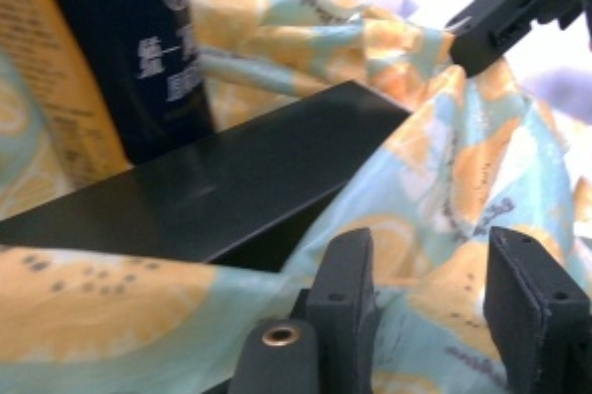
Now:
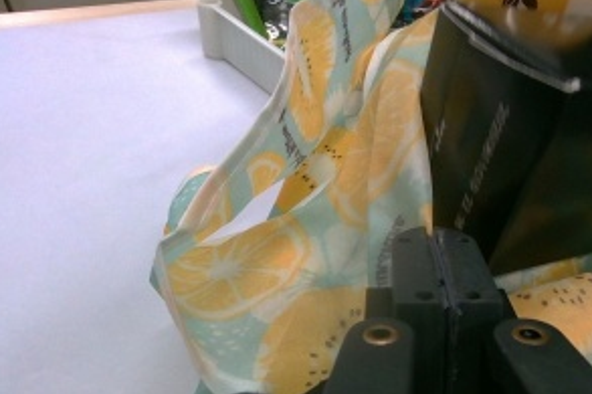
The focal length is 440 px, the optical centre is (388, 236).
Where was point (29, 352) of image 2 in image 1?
out of view
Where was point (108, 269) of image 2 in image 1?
out of view
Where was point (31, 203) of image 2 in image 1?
out of view
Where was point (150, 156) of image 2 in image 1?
out of view
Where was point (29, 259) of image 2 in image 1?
out of view
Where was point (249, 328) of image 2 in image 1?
out of view
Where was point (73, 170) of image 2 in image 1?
out of view
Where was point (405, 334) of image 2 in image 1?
on the gripper
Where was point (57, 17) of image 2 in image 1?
out of view
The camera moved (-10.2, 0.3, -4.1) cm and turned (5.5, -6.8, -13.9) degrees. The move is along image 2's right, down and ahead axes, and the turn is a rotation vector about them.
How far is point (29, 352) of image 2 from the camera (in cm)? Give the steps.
Match in image 1: out of view, so can't triangulate
Depth ≈ 15.0 cm
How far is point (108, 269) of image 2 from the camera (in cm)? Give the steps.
Match in image 1: out of view, so can't triangulate
Depth ≈ 17.9 cm
